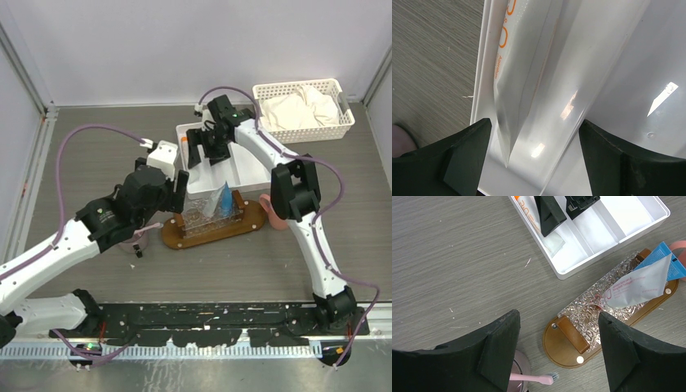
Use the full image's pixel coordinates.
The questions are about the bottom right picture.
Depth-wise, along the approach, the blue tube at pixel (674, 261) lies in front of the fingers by 2.8 in.
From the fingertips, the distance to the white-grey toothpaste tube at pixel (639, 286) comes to 4.3 in.
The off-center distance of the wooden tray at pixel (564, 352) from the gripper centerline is 0.3 in right.
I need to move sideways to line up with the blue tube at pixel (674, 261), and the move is 5.0 in right.
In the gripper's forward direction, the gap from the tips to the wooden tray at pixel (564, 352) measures 1.8 in.
